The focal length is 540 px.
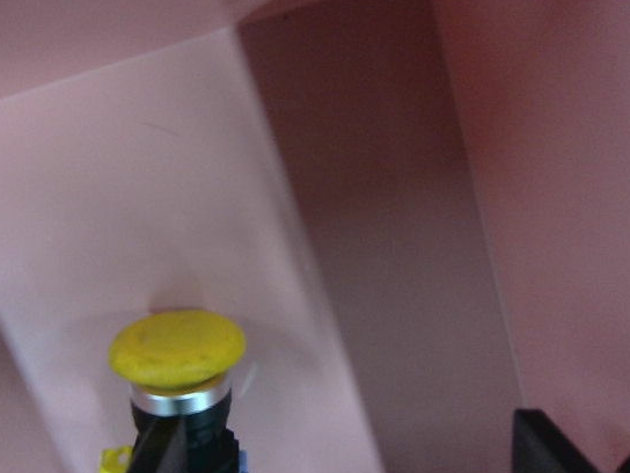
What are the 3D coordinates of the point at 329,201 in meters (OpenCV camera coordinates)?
(0.005, -0.011, 0.173)

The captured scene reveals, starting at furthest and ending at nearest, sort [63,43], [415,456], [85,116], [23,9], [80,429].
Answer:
[415,456], [80,429], [85,116], [63,43], [23,9]

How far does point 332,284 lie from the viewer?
0.589 feet

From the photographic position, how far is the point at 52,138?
15.6 cm

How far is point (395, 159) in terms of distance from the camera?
17.3 cm

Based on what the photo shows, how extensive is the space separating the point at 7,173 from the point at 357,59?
11.0cm

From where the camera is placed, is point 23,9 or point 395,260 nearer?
point 23,9

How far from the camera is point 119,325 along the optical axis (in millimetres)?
172

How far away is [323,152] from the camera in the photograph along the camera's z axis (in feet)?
0.56

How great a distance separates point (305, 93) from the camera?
0.539 feet

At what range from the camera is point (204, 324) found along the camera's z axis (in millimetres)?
160

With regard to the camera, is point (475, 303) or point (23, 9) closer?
point (23, 9)

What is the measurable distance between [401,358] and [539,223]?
6.7cm

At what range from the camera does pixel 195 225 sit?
168mm

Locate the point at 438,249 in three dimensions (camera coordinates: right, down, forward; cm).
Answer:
(4.2, 0.4, 18.3)

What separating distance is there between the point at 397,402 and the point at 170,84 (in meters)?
0.13

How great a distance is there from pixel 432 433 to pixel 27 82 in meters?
0.17

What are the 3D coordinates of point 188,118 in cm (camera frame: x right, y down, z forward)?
(-3.8, -3.5, 16.1)

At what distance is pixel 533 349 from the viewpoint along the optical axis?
0.613 ft

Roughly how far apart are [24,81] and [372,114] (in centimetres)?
10.0

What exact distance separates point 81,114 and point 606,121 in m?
0.14

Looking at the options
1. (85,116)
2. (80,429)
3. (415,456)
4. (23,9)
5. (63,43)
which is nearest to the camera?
(23,9)

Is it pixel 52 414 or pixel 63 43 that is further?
pixel 52 414
